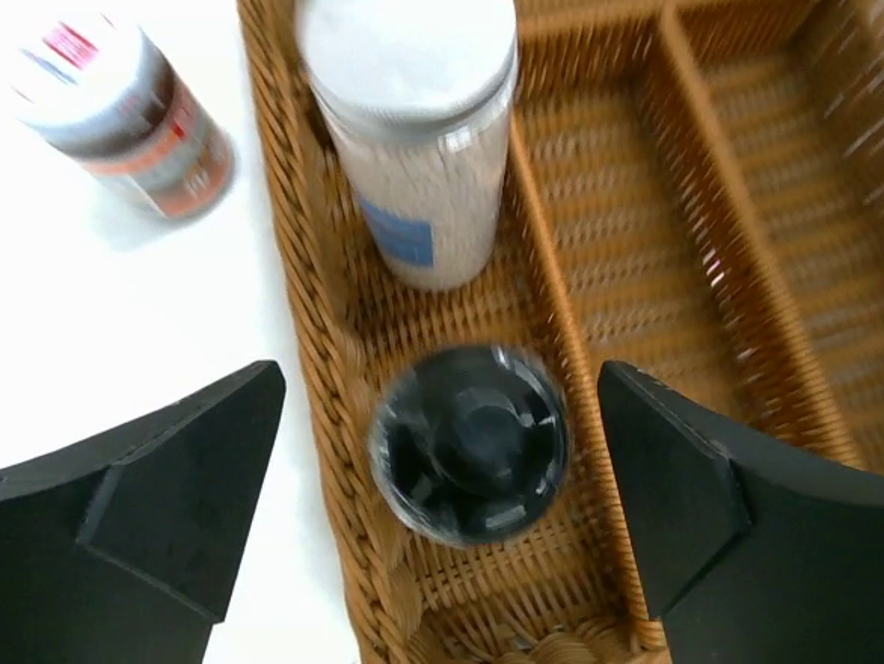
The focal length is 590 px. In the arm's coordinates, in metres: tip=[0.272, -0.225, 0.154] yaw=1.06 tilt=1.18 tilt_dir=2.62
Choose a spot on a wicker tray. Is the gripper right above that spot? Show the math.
Wicker tray: at (727, 196)
Spot straight below the gripper: (438, 384)
Offset right in the picture: about 0.123 m
Offset up in the picture: about 0.092 m
Picture right, in the arm's axes = (cos(yaw), sin(yaw)) = (cos(1.06), sin(1.06)) = (0.489, 0.872)
Picture up, in the arm's axes = (-sin(yaw), cos(yaw)) = (-0.872, 0.489)
Move = offset right * picture right + offset up * picture up = 0.123 * (0.489, 0.872) + 0.092 * (-0.872, 0.489) = (-0.020, 0.152) m
Goal = tip + move = (0.272, -0.225) + (-0.020, 0.152) = (0.252, -0.073) m
Distance to move = sqrt((-0.020)^2 + 0.152^2) = 0.153 m
Lined up (within 0.02 m)? 0.153 >= 0.02, so no
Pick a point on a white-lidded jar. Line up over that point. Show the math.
White-lidded jar: at (409, 21)
Spot straight below the gripper: (438, 384)
Offset right in the picture: about -0.007 m
Offset up in the picture: about 0.089 m
Picture right, in the arm's axes = (cos(yaw), sin(yaw)) = (cos(1.06), sin(1.06)) = (0.489, 0.872)
Picture up, in the arm's axes = (-sin(yaw), cos(yaw)) = (-0.872, 0.489)
Move = offset right * picture right + offset up * picture up = -0.007 * (0.489, 0.872) + 0.089 * (-0.872, 0.489) = (-0.081, 0.037) m
Goal = tip + move = (0.272, -0.225) + (-0.081, 0.037) = (0.191, -0.188) m
Distance to move = sqrt((-0.081)^2 + 0.037^2) = 0.089 m
Lined up already (within 0.02 m)? 0.089 >= 0.02, so no
